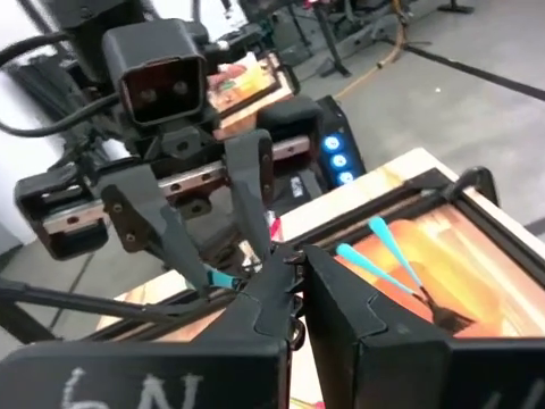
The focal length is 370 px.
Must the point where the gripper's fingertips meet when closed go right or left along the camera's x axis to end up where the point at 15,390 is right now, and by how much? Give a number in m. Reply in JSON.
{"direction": "left", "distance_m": 0.034}

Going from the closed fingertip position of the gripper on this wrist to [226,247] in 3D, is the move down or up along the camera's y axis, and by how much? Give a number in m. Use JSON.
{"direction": "down", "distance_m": 0.050}

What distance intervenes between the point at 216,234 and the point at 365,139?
7.692 feet

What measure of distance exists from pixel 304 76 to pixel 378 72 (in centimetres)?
119.5

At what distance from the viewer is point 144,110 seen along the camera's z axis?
21.0 centimetres

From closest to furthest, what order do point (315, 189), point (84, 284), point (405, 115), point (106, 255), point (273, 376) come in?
point (273, 376), point (315, 189), point (405, 115), point (84, 284), point (106, 255)

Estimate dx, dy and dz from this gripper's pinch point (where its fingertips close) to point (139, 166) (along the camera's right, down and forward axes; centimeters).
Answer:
(-8.2, -3.8, 9.0)

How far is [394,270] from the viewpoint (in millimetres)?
522

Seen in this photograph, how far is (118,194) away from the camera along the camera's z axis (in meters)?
0.195

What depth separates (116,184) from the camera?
0.193 m

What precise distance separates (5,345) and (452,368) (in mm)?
3556

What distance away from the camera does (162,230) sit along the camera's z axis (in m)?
0.188

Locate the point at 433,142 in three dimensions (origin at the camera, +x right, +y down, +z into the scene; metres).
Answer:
(0.987, -0.381, 2.271)

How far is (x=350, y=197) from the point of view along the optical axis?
718 millimetres

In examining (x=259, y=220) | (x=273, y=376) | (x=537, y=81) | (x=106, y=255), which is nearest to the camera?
(x=273, y=376)

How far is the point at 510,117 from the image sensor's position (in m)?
2.106

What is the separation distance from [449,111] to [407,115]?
31.1cm

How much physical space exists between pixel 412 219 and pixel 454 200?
67 millimetres

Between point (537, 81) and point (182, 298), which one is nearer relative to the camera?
point (182, 298)

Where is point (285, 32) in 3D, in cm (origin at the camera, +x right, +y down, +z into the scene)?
(16.7, -219.5, 468.4)

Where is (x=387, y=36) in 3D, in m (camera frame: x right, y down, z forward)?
(1.337, -1.944, 4.264)

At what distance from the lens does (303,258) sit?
0.321 feet

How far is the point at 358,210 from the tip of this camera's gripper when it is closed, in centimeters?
54.5

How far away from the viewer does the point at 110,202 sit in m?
0.198

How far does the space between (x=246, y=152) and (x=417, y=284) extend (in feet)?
1.181

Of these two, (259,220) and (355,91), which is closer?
(259,220)

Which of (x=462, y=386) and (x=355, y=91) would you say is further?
(x=355, y=91)
